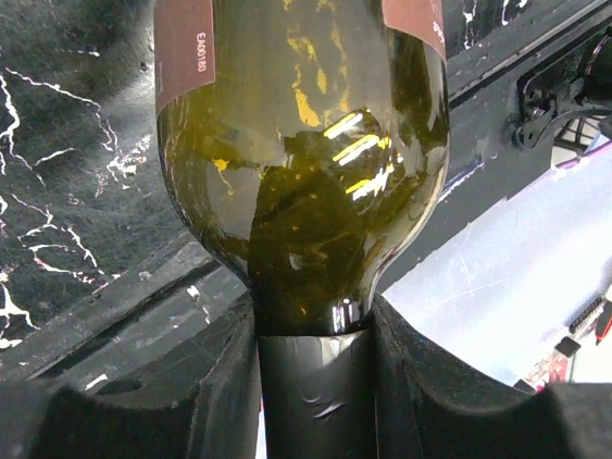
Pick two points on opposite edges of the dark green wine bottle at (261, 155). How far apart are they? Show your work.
True size ≈ 6.5 cm
Endpoints: (161, 155), (447, 155)
Size in pixels = 447 − 161 = 286 px
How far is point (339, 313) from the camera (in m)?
0.109
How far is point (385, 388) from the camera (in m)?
0.082
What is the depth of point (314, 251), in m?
0.100
